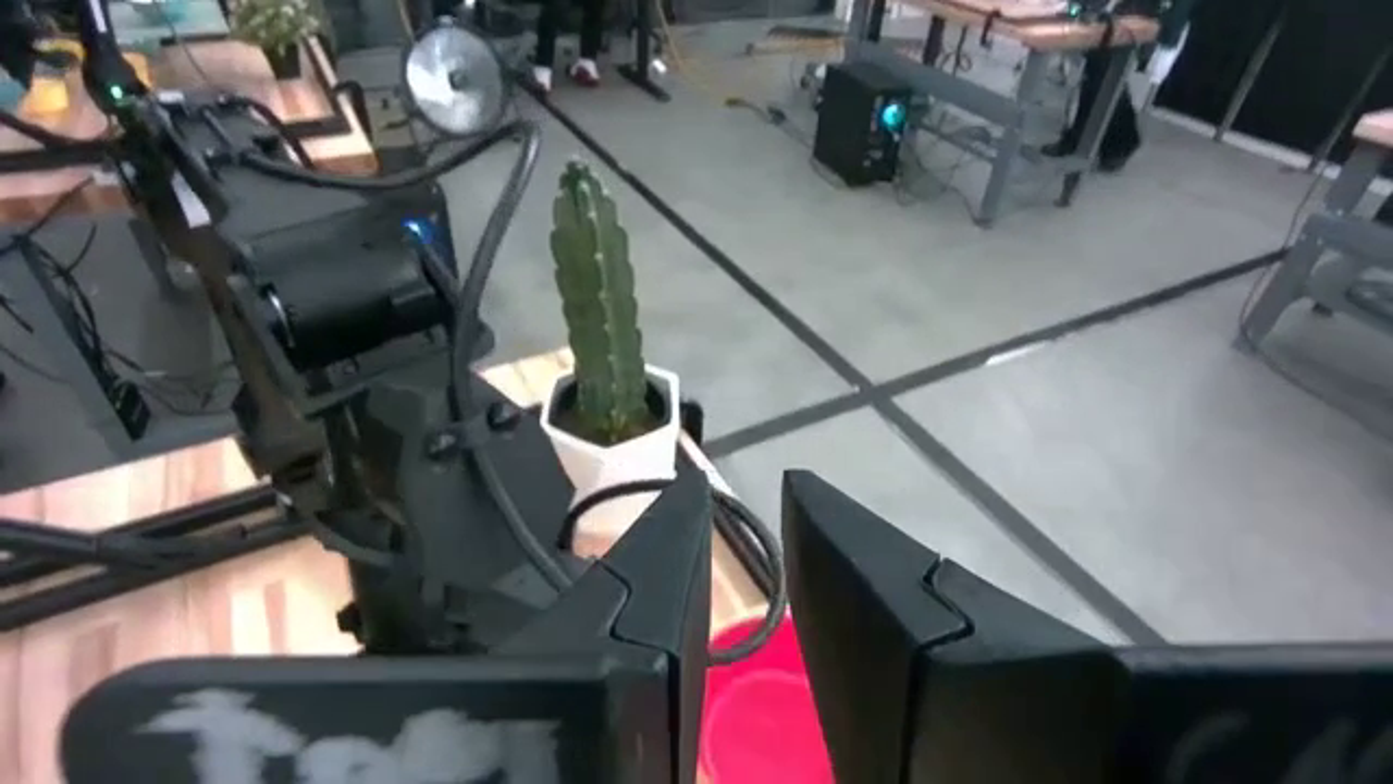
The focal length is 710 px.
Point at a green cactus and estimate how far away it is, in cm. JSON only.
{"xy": [612, 417], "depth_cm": 66.7}
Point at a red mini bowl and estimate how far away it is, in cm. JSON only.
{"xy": [762, 732], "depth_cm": 42.3}
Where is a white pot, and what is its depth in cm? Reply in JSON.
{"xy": [601, 467], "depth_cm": 64.7}
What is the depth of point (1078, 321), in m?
2.766
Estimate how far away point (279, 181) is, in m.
0.308
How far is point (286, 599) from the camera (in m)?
0.651
